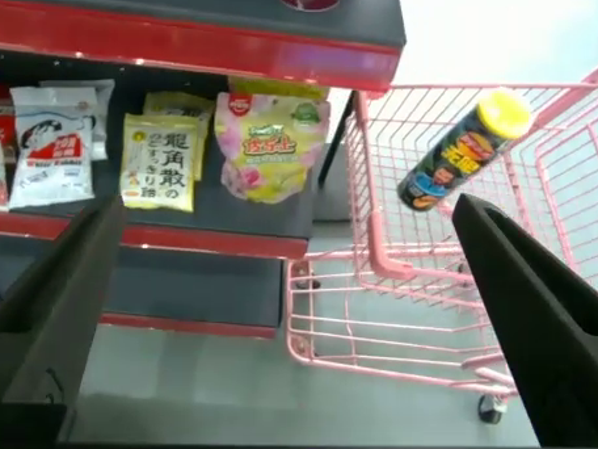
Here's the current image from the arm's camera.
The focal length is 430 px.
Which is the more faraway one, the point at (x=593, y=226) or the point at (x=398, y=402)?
The point at (x=593, y=226).

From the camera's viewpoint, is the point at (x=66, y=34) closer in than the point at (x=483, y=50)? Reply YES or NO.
YES.

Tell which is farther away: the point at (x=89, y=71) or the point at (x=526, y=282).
The point at (x=89, y=71).

